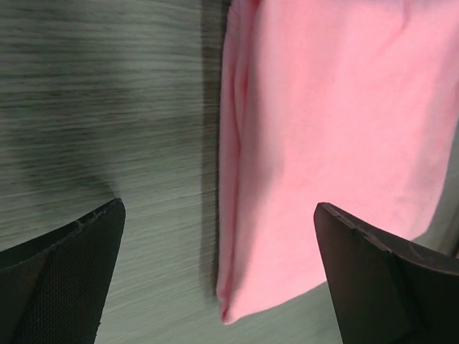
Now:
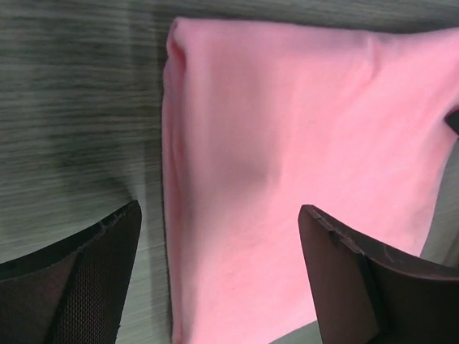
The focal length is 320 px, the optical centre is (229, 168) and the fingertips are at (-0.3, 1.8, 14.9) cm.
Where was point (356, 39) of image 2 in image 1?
out of view
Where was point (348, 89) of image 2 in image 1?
[383, 37]
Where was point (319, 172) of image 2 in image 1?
[354, 121]
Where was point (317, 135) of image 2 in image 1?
[354, 83]
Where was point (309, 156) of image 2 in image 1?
[346, 103]
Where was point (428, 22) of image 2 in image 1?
out of view
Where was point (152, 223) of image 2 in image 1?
[206, 167]
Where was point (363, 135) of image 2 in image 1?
[392, 86]
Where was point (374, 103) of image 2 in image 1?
[402, 55]
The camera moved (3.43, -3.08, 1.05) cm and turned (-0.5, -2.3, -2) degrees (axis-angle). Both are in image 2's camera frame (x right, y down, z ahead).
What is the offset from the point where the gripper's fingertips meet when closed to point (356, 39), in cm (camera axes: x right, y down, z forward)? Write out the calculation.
In image 1: out of view, so can't triangulate
Depth by eye ≈ 15.4 cm
Right of the camera = (x - centre x) × depth / focal length = (356 - 229) × 15.4 / 320 = 6.1 cm
Down from the camera = (y - centre y) × depth / focal length = (39 - 168) × 15.4 / 320 = -6.2 cm
Offset = (right, down, depth) - fingertips = (6.1, -6.2, 15.4) - (-0.3, 1.8, 14.9) = (6.4, -8.0, 0.5) cm
Between the fingers? no
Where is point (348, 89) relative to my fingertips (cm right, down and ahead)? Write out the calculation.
In image 1: (383, 37)
Lens distortion: small
With the camera's turn undone = (383, 37) rotated by (0.5, 2.3, 2) degrees = (404, 37)
Parallax in x = 404 - 348 = 56 px
Pixels from centre = 404 - 229 = 175 px
Depth = (focal length × move right - pixels from centre × move ahead) / parallax = (320 × 3.43 - 175 × 1.05) / 56 = (1097.6 - 183.75) / 56 = 913.85 / 56 = 16.3 cm
Right of the camera = (x - centre x) × depth / focal length = (348 - 229) × 16.3 / 320 = 6.1 cm
Down from the camera = (y - centre y) × depth / focal length = (89 - 168) × 16.3 / 320 = -4.0 cm
Offset = (right, down, depth) - fingertips = (6.1, -4.0, 16.3) - (-0.3, 1.8, 14.9) = (6.4, -5.8, 1.4) cm
Between the fingers? no
